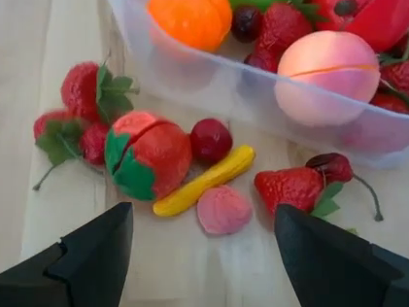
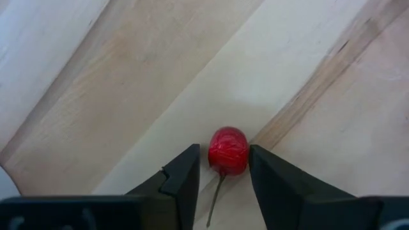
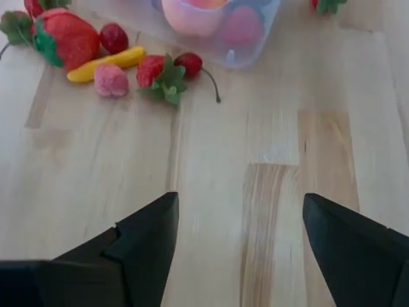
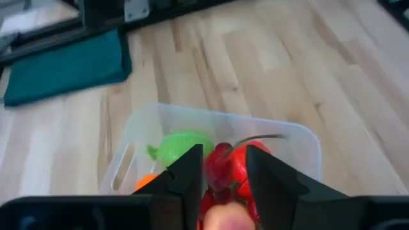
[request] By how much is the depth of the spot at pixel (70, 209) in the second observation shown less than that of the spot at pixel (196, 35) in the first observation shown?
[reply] 15.0 centimetres
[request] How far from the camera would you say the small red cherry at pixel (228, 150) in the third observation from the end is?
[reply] 9.8 centimetres
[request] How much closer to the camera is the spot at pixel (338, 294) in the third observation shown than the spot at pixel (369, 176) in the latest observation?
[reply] 16.0 centimetres
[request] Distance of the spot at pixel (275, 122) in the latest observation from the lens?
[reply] 28.8 centimetres
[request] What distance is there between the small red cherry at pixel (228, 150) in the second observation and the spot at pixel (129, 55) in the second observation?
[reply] 6.8 centimetres
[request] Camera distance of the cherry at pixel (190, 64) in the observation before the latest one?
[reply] 22.5 centimetres
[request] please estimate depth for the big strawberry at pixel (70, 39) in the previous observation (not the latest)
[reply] 21.5 centimetres
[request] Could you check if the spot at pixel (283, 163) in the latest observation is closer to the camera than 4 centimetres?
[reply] no
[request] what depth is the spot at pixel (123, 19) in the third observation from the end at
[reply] 10.1 centimetres
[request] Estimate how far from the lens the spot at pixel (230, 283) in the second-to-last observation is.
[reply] 18.7 centimetres
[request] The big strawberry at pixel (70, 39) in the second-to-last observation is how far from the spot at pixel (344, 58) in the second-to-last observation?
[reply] 23.2 centimetres
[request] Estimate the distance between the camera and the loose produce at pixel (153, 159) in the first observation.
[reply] 14.5 centimetres
